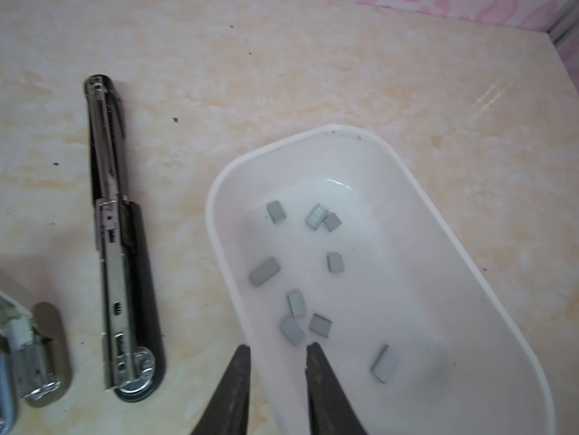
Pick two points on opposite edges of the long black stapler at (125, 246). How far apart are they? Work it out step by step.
Real size ≈ 27.7 cm
Edge pixels: (114, 86), (137, 401)
Apparent size = √((137 − 114)² + (401 − 86)²) = 316 px
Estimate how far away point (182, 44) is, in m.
0.321
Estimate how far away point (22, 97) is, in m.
0.270
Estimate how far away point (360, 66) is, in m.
0.337
